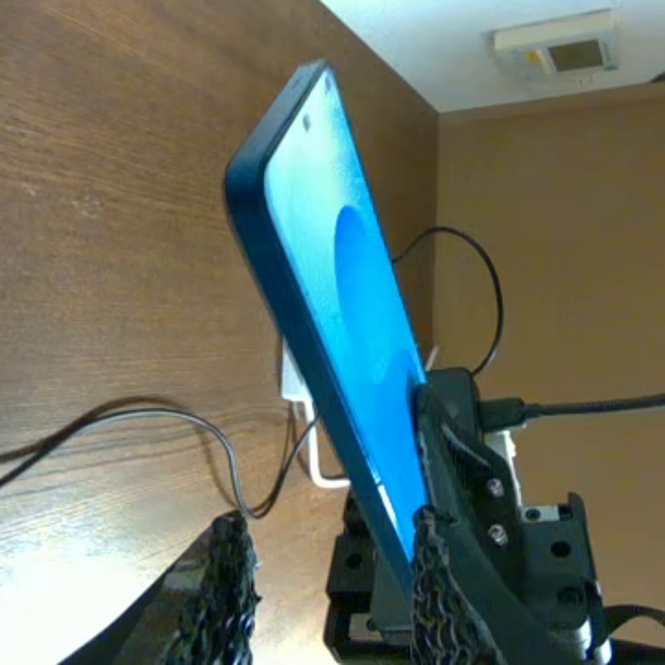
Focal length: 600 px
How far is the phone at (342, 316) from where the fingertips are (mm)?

51

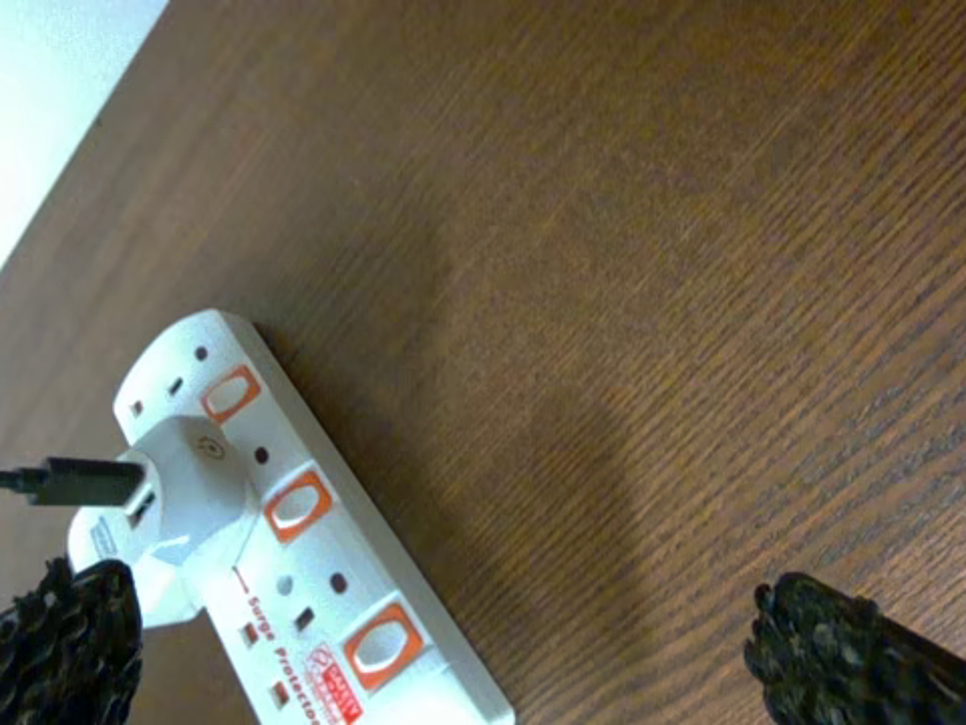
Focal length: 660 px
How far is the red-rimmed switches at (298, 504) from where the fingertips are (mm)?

136

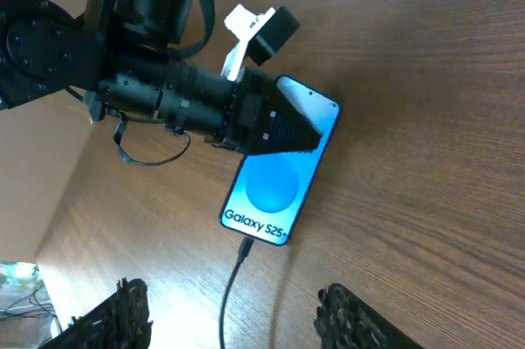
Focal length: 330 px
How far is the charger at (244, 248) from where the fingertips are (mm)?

274

